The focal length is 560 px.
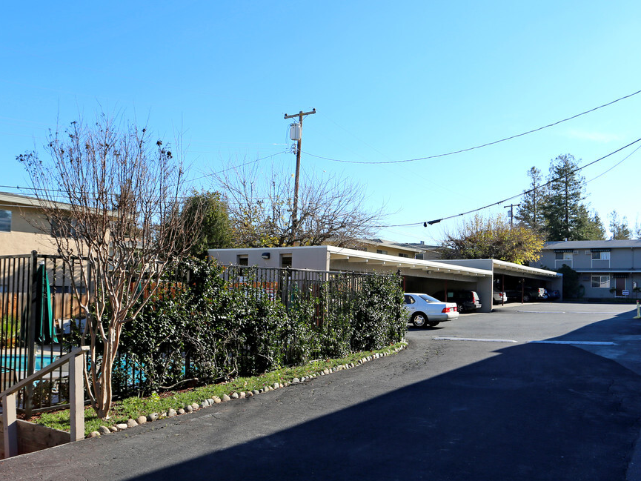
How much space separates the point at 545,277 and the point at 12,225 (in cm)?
4061

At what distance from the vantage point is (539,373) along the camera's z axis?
10430mm

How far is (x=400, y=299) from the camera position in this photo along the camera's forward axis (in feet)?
53.3

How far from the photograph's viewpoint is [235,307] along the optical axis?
966cm

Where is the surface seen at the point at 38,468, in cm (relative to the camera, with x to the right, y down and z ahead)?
(-272, 222, 559)

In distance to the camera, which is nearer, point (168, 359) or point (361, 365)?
point (168, 359)

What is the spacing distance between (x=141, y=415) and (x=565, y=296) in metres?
51.0

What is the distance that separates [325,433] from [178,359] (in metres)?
3.12

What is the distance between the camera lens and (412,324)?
74.9ft

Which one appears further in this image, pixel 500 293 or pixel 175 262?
pixel 500 293

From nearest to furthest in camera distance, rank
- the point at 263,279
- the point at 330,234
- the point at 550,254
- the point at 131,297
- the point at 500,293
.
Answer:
the point at 131,297
the point at 263,279
the point at 330,234
the point at 500,293
the point at 550,254

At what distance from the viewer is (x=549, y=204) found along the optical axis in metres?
70.5

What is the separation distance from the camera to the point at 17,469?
18.4 ft

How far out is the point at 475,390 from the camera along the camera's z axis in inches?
353

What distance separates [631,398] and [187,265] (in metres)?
7.14

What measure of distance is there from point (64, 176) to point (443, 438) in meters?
5.78

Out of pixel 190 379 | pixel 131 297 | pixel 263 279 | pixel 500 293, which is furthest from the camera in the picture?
pixel 500 293

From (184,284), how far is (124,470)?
12.2 feet

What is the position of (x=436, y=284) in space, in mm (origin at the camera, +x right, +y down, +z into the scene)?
(7467, 2832, 35431)

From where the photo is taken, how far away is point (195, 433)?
21.9 ft

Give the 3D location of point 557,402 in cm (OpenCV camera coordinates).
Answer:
(351, 240, 795)

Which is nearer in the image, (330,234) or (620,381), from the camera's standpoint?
(620,381)

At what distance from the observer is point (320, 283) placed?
1273 cm
